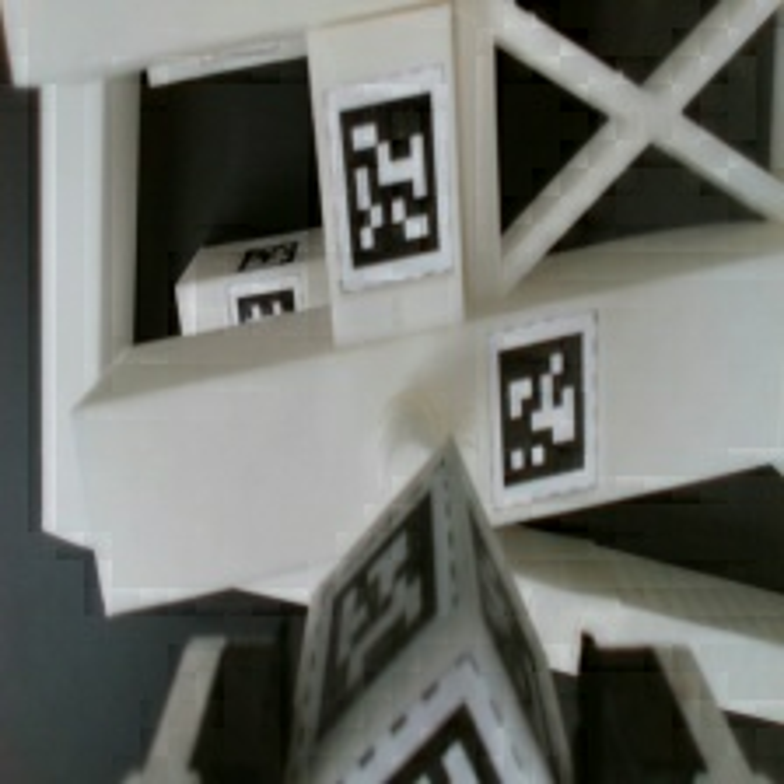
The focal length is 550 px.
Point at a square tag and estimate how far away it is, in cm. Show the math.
Location: (544, 372)
Endpoints: (491, 411), (593, 411)
Span in the image = 593 − 491 = 102 px
True span ≈ 2.3 cm
Distance from the camera = focal length × true span / span in the image = 550 × 2.3 / 102 = 12.4 cm
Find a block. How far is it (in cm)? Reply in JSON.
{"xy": [236, 285], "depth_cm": 18.4}
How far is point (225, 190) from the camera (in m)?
0.210
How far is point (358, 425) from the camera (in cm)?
12.6
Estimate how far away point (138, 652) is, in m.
0.241
